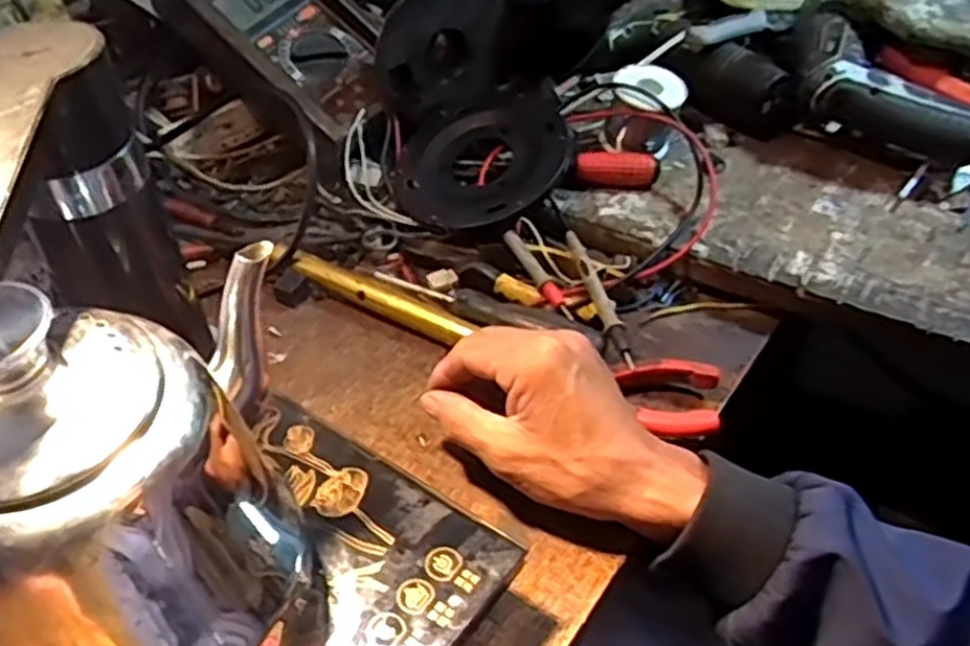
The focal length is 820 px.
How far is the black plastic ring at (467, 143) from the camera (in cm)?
58.8
